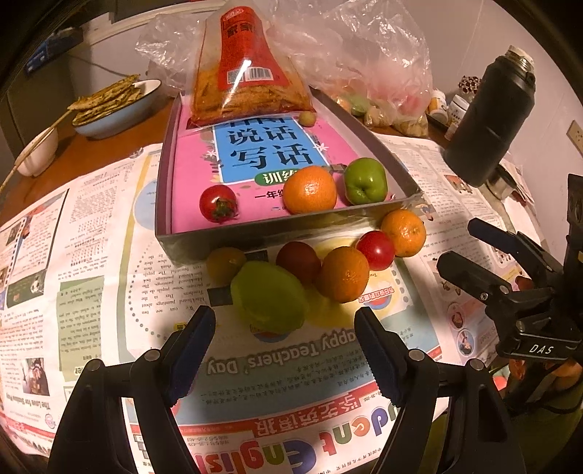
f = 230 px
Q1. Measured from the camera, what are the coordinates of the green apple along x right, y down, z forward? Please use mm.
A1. (61, -54, 163)

